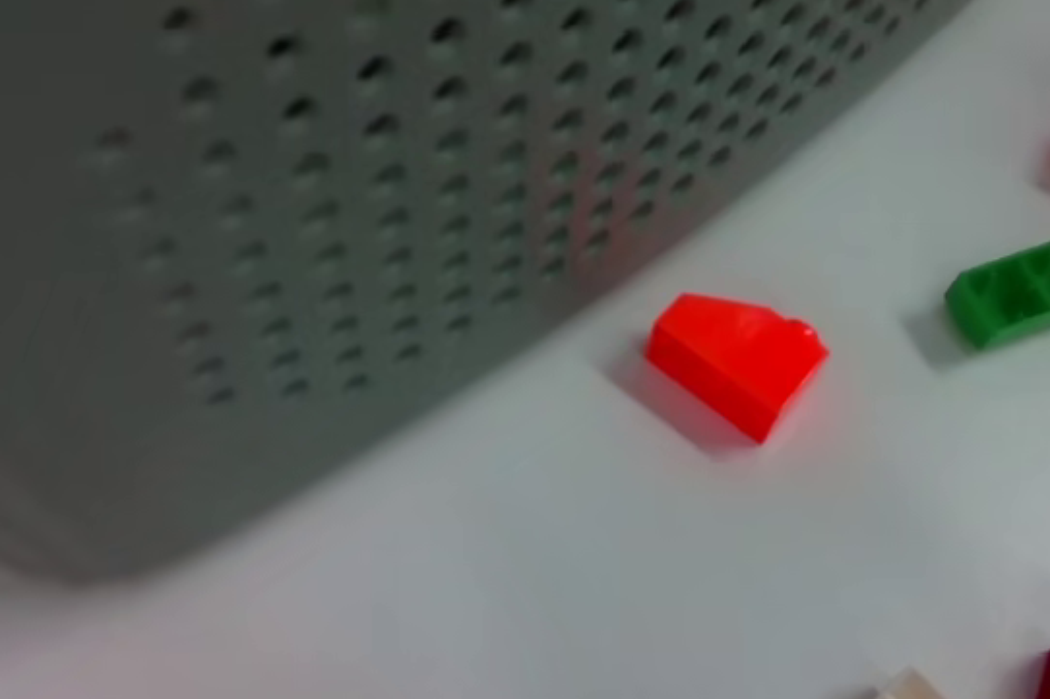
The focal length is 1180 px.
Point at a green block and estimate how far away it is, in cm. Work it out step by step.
Location: (1031, 291)
Endpoints: (1017, 254), (1044, 327)
Size in pixels = sqrt((1044 - 1017)**2 + (327 - 254)**2) = 78 px
Actual size ~ 1.7 cm
Depth = focal length * actual size / size in pixels = 1180 * 1.7 / 78 = 25.7 cm
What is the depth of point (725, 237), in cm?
26.7
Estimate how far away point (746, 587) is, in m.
0.231
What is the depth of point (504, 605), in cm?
22.5
